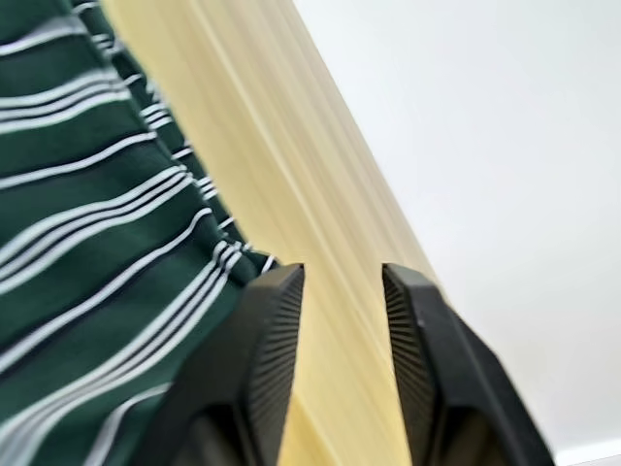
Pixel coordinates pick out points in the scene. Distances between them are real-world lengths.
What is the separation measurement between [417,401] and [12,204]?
183 millimetres

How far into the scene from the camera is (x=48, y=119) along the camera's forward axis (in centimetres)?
15.2

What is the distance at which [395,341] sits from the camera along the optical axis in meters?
0.079

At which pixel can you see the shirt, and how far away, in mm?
(87, 224), 148 mm

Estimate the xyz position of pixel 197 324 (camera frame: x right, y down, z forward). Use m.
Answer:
(-0.070, 0.043, 0.169)

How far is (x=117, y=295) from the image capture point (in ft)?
0.488

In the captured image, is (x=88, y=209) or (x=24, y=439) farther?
(x=88, y=209)

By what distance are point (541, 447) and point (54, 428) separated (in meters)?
0.168

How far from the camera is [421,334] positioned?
66 millimetres

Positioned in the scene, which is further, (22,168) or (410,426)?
(22,168)

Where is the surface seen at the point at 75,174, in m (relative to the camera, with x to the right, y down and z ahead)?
(-0.126, -0.039, 0.152)

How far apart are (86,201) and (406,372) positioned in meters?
0.171

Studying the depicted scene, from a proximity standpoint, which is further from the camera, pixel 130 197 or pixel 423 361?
pixel 130 197

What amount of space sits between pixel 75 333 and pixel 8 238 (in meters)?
0.051

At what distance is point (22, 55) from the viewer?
14.9 centimetres

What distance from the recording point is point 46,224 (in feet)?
0.455

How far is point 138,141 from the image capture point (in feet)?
0.588

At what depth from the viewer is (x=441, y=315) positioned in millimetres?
69
